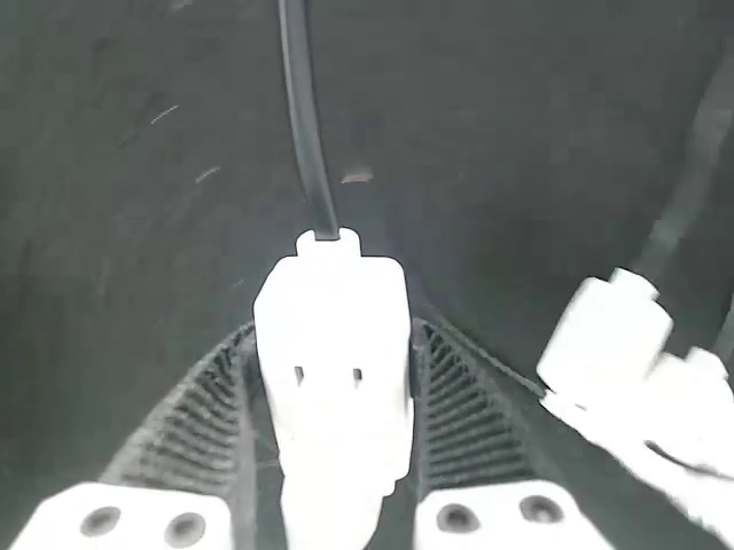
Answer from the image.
Q1. Camera-to-spot at (684, 288) range?
A. 12.8 inches
B. 6.0 inches
C. 8.8 inches
D. 4.2 inches
A1. C.

Q2. Camera-to-spot at (178, 462) range?
A. 0.7 inches
B. 1.6 inches
C. 3.3 inches
D. 0.4 inches
A2. C.

Q3. Camera-to-spot at (209, 523) range?
A. 2.9 inches
B. 1.8 inches
A3. A.

Q4. Camera-to-spot at (457, 300) range?
A. 17.4 inches
B. 35.2 inches
C. 71.3 inches
D. 8.6 inches
A4. D.

